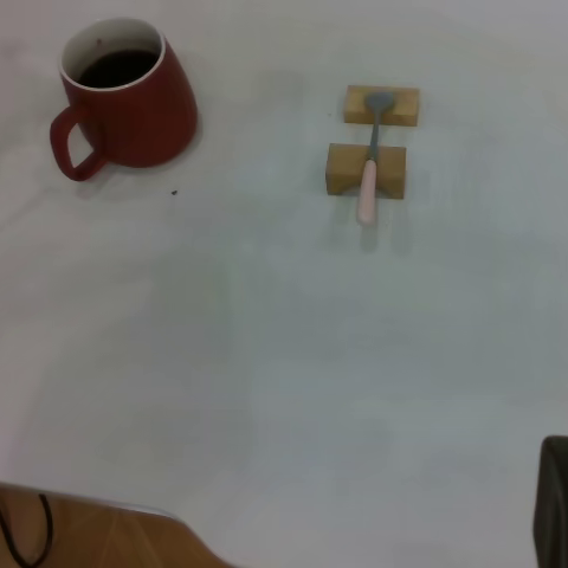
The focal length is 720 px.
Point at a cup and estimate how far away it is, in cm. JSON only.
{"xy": [137, 123], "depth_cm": 54.7}
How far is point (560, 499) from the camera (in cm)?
10.1
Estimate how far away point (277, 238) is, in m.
0.550
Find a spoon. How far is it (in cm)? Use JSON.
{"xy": [380, 103], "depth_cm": 59.8}
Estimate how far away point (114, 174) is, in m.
0.585
